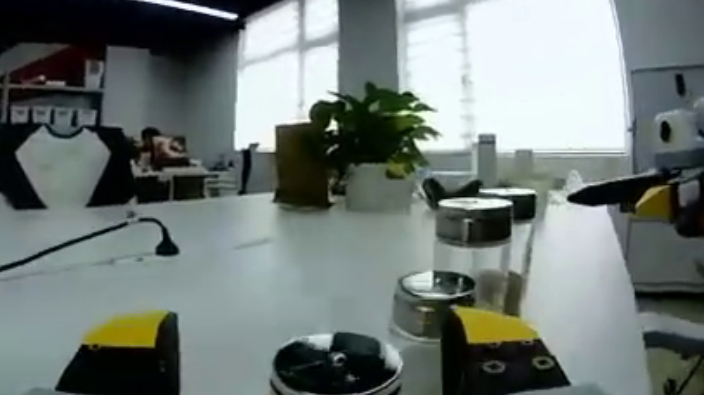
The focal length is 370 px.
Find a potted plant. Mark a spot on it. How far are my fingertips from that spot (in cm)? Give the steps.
Where the fingertips would meet: pixel (306, 295), depth ~ 12.4 cm
Potted plant: pixel (373, 132), depth ~ 102.0 cm
Forward = object depth - fingertip depth = 102.0 - 12.4 = 89.6 cm
Right of the fingertips ~ 17.1 cm
Down from the fingertips ~ -11.2 cm
Straight-line distance = sqrt(forward**2 + right**2 + down**2) = sqrt(89.6**2 + 17.1**2 + (-11.2)**2) = 91.9 cm
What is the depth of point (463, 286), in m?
0.167
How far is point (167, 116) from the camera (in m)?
5.253
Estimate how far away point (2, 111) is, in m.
3.393
